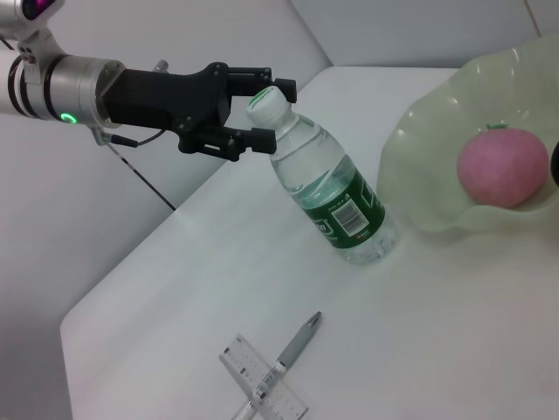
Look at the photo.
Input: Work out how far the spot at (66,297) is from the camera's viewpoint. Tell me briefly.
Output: Around 0.819 m.
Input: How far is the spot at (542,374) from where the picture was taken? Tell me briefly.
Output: It's about 0.316 m away.
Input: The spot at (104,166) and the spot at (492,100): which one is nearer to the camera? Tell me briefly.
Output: The spot at (492,100) is closer to the camera.
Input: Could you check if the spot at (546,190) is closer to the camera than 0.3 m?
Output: No.
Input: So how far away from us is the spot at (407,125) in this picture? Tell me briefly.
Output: The depth is 0.494 m.
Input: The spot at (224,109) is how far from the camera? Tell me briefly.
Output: Close to 0.432 m.
